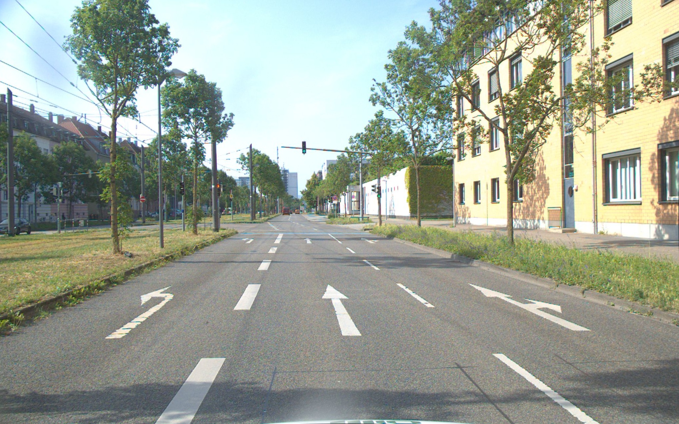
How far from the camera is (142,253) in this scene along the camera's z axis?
16.7m

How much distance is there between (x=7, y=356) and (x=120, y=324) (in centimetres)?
169

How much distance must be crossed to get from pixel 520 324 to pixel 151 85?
1433cm

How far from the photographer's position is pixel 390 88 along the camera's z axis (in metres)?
31.2

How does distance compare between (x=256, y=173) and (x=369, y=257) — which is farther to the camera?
(x=256, y=173)

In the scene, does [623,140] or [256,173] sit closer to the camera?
[623,140]

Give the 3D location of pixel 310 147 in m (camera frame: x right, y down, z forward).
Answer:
(-2.45, -4.15, 40.86)

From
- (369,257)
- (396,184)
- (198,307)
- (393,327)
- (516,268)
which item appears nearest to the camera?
(393,327)

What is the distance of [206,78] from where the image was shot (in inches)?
1198

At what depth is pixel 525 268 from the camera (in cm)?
1325

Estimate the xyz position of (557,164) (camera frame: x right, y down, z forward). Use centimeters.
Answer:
(1065, -212, 2866)

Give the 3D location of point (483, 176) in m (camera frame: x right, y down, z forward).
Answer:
(9.67, -2.10, 39.71)

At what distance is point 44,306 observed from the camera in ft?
27.5

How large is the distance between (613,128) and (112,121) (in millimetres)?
19182

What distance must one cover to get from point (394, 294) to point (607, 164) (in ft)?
59.4

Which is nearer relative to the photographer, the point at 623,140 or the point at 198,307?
the point at 198,307

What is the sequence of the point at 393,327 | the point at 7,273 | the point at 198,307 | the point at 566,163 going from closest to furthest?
the point at 393,327 < the point at 198,307 < the point at 7,273 < the point at 566,163

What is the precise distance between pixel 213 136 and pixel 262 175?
38609mm

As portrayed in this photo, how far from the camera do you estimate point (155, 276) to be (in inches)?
505

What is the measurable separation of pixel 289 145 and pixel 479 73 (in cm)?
2254

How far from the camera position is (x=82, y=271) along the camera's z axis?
1251cm

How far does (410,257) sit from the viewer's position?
1800cm

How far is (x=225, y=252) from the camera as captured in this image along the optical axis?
64.5 ft
